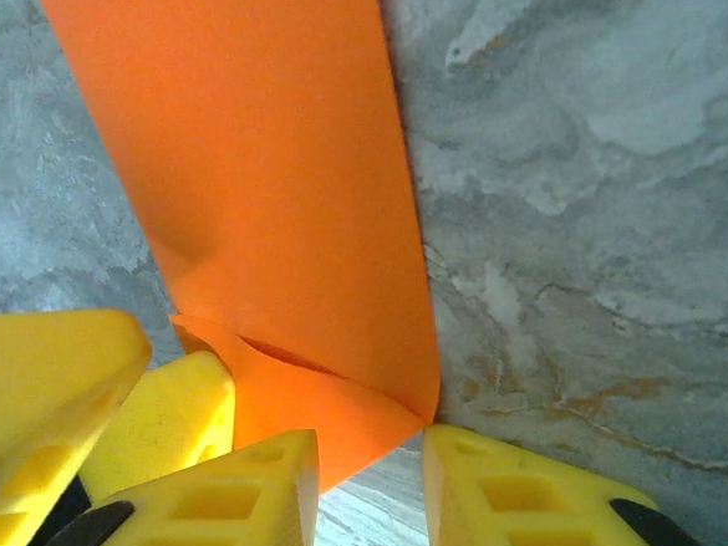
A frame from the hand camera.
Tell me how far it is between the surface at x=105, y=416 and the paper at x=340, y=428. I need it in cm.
4.9 centimetres
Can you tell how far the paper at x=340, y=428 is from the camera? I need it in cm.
11.1 centimetres
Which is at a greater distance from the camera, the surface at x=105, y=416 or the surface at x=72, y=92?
the surface at x=72, y=92
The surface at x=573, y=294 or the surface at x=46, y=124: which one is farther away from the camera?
the surface at x=46, y=124
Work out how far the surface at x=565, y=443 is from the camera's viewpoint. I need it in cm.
7.3 centimetres
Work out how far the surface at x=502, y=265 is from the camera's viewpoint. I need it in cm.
6.8 centimetres
